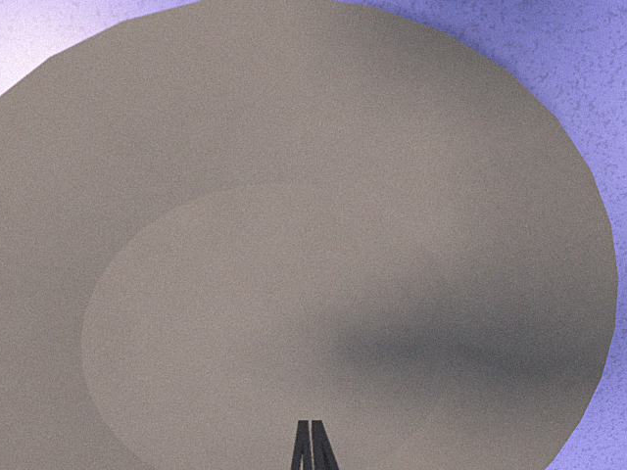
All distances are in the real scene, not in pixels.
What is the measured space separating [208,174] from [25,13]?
0.07 meters

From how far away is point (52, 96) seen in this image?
0.11 m

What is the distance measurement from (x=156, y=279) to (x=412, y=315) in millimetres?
92

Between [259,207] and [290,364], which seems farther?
[290,364]

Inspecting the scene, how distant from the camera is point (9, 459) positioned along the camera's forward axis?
153mm

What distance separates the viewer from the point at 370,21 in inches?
4.52

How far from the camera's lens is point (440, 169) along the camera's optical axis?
13.7 cm

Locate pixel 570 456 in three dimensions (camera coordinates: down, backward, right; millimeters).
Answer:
(100, -210, 115)

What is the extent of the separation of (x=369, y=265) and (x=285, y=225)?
0.108ft

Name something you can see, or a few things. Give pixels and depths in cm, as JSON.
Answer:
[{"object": "plate", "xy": [260, 254], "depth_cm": 14.6}]

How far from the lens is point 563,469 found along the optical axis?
212mm

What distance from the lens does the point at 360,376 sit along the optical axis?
17.1 cm

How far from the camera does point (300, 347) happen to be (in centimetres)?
16.2

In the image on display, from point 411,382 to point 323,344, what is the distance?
0.133 ft

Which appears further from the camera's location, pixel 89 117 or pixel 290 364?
pixel 290 364

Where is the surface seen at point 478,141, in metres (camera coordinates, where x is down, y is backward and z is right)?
(-0.027, -0.134, 0.048)

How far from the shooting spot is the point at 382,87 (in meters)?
0.12
